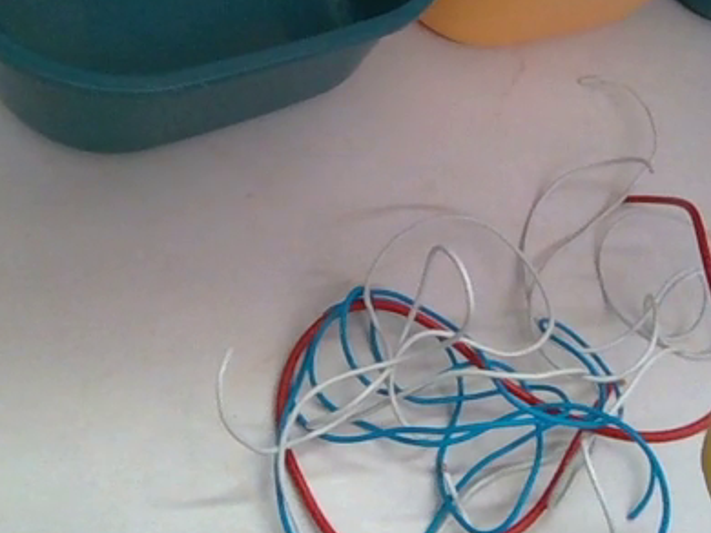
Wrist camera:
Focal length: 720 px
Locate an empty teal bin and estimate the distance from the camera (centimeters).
(203, 75), 19.3cm
